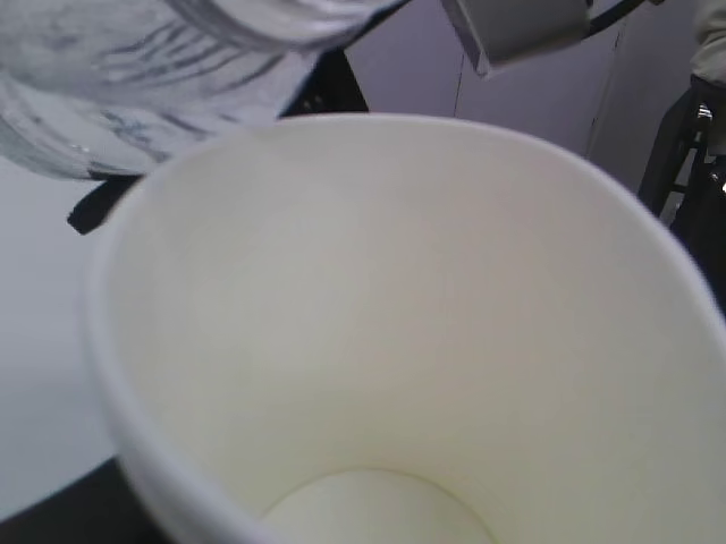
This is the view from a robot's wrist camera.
### Estimate the real-world distance between the spot at (626, 39) and the spot at (652, 33).
5.2 centimetres

### Which one's nearer, the spot at (703, 18) or the spot at (626, 39)?
The spot at (703, 18)

### nearer the camera? the spot at (449, 73) or the spot at (67, 320)
The spot at (67, 320)

### Determine the distance from the spot at (673, 152) to the spot at (449, 73).
57.1 centimetres

### Under 96 centimetres from the camera, the spot at (652, 33)? (yes/no)
No

### Please tell me the depth of the spot at (673, 152) as seen from the camera.
98.2 centimetres

### Guess how far the spot at (79, 254) is from the lens.
37.7 centimetres

